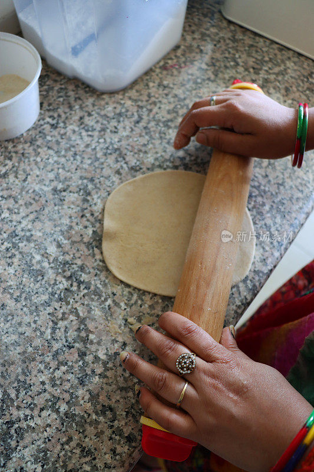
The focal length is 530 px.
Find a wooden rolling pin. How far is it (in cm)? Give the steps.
Position in the image: (208, 269)
Edge pixels: (164, 458), (250, 83)
Size in pixels = √((250 − 164)² + (458 − 83)²) = 385 px
Physical size ≈ 36.2 cm
Depth = focal length × physical size / size in pixels = 530 × 36.2 / 385 = 49.8 cm
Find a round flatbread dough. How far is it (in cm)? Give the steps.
Position in the image: (159, 230)
Edge pixels: (103, 227), (253, 239)
Size in pixels = √((253 − 103)² + (239 − 227)²) = 150 px
Physical size ≈ 15.7 cm
Depth = focal length × physical size / size in pixels = 530 × 15.7 / 150 = 55.5 cm
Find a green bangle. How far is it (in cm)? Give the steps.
Position in the image: (304, 128)
Edge pixels: (301, 155), (306, 103)
Size in pixels = √((306 − 301)² + (155 − 103)²) = 52 px
Physical size ≈ 5.4 cm
Depth = focal length × physical size / size in pixels = 530 × 5.4 / 52 = 55.0 cm
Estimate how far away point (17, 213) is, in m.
0.560
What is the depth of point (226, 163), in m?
0.561
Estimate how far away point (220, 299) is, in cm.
48.8
